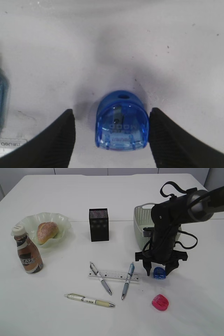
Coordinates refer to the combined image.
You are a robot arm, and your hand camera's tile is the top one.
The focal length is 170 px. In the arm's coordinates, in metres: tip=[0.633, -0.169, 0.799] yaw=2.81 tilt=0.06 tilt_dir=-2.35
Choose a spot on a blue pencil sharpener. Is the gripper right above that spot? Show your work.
Blue pencil sharpener: at (122, 125)
Spot straight below the gripper: (110, 113)
Error right in the image ≈ 0.007 m
Error up in the image ≈ -0.003 m
Image right, in the arm's axes = (cos(yaw), sin(yaw)) = (cos(2.81), sin(2.81)) = (-0.946, 0.326)
Image up, in the arm's axes = (-sin(yaw), cos(yaw)) = (-0.326, -0.946)
Move = error right × image right + error up × image up = 0.007 × (-0.946, 0.326) + (-0.003) × (-0.326, -0.946) = (-0.006, 0.005) m
Goal = tip + move = (0.633, -0.169) + (-0.006, 0.005) = (0.627, -0.164) m
Distance to move = √((-0.006)² + 0.005²) = 0.008 m
Lined up (within 0.02 m)? 0.008 < 0.02, so yes
